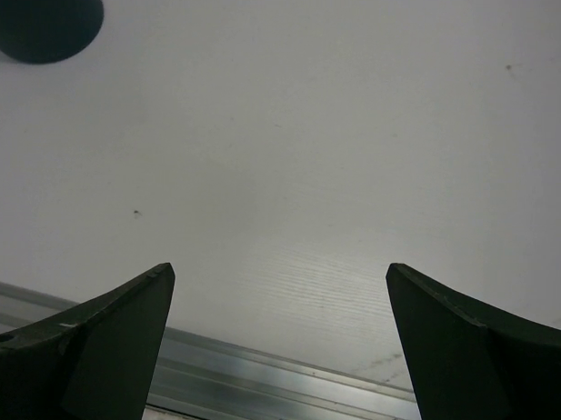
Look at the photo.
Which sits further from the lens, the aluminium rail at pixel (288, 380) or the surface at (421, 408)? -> The aluminium rail at pixel (288, 380)
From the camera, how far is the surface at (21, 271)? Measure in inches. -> 15.9 inches
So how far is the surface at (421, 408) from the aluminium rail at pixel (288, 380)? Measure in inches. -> 11.5 inches
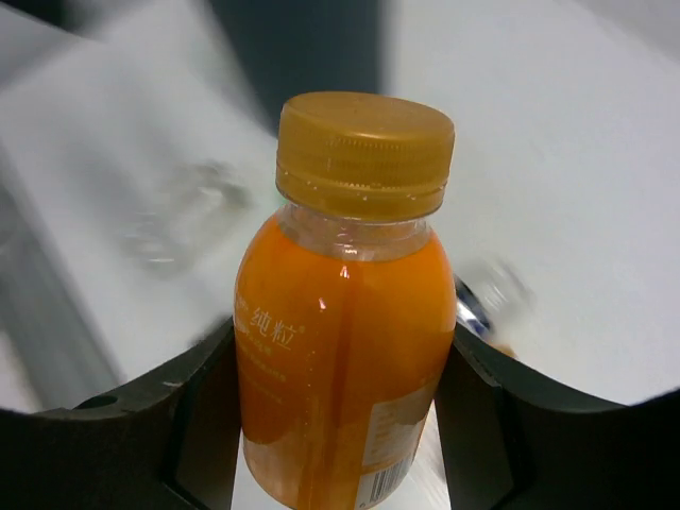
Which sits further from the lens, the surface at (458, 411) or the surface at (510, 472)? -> The surface at (458, 411)
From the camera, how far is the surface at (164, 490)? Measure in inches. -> 2.9 inches
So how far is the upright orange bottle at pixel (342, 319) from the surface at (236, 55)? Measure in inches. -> 13.6 inches
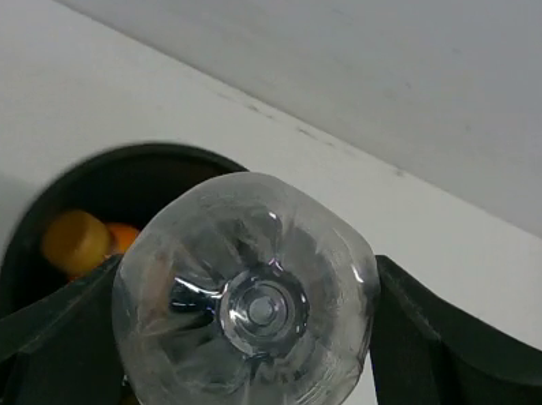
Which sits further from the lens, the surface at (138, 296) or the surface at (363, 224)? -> The surface at (363, 224)
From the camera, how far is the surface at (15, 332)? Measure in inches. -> 3.6 inches
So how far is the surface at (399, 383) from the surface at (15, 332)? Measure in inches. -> 2.8 inches
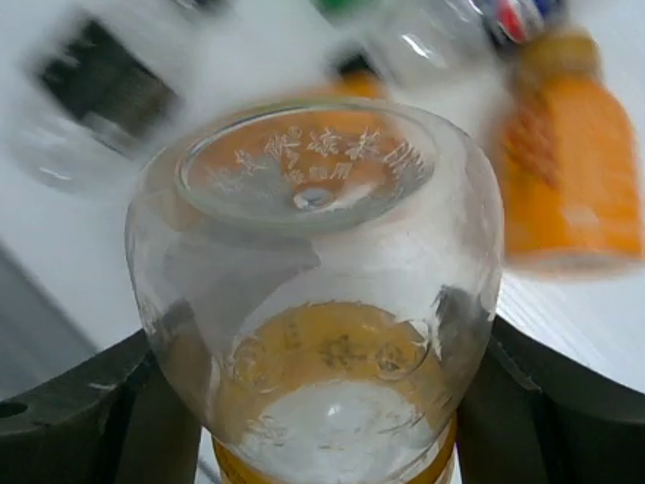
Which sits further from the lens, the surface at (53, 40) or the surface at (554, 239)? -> The surface at (53, 40)
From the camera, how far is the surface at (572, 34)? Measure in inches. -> 10.8 inches
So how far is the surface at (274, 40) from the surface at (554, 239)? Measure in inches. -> 7.2 inches
